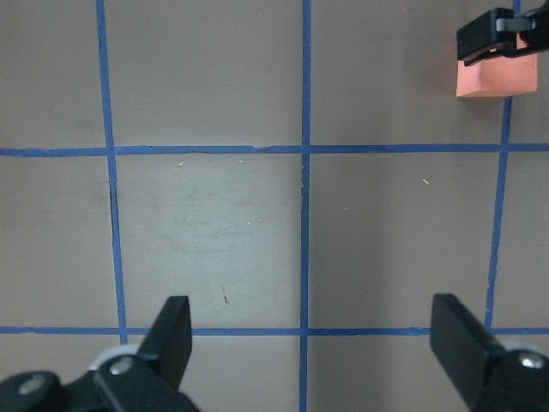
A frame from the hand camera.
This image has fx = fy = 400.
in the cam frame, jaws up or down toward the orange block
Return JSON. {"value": "up"}
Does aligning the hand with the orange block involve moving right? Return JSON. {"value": true}
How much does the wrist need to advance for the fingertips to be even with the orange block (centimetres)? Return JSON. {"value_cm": 29.0}
